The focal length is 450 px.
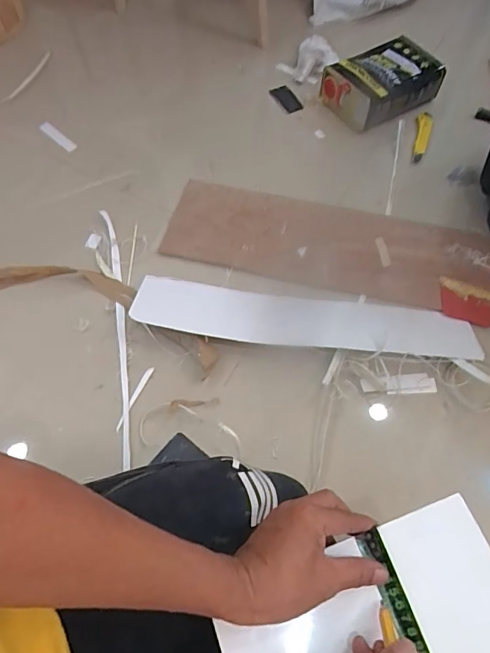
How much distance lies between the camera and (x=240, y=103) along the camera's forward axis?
1.33m

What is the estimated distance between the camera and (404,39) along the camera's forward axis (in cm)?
106.0

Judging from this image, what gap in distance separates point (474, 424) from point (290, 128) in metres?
0.81

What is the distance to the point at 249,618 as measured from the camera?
331 millimetres

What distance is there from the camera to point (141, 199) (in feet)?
3.12

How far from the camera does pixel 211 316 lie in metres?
0.86

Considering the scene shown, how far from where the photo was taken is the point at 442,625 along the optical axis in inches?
14.96

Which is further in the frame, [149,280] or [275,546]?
[149,280]

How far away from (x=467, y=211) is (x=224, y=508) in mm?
793

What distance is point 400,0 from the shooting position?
126.9cm

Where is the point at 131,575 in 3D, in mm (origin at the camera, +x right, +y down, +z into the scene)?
(-74, 164, 294)

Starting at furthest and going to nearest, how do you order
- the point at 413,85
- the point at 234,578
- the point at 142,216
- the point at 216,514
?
the point at 413,85 → the point at 142,216 → the point at 216,514 → the point at 234,578

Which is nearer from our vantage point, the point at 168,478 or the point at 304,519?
the point at 304,519

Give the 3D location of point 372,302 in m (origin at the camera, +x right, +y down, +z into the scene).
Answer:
(0.239, -0.044, 0.840)

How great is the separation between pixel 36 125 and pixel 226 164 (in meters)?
0.48

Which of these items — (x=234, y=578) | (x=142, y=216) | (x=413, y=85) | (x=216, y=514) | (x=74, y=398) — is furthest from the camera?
(x=413, y=85)

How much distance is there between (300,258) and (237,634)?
64.3 cm

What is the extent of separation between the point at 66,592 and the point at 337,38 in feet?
4.81

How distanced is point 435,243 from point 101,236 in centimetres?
67.1

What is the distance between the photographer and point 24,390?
0.77 meters

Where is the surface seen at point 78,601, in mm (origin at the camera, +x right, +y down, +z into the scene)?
(-108, 180, 292)

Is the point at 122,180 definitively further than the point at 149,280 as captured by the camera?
Yes

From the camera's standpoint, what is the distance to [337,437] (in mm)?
718
